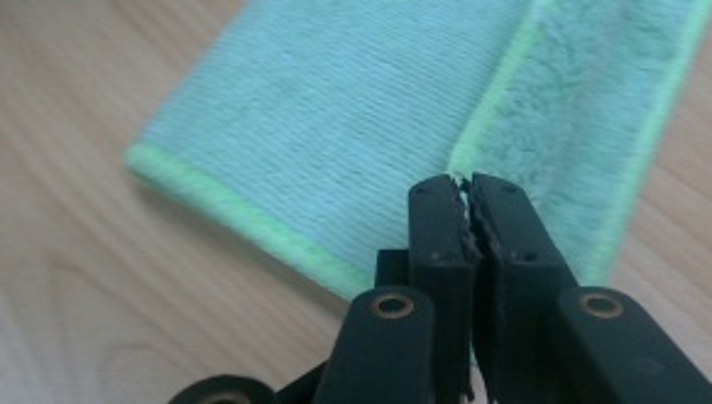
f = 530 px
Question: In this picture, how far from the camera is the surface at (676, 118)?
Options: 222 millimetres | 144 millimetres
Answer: 144 millimetres

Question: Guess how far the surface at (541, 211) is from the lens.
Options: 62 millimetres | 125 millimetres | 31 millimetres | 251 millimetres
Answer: 125 millimetres

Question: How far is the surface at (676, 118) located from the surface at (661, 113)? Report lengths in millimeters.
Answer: 4 millimetres.

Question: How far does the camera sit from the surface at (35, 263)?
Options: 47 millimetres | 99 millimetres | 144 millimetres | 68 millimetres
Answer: 144 millimetres

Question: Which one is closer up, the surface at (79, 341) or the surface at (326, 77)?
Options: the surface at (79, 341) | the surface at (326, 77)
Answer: the surface at (79, 341)

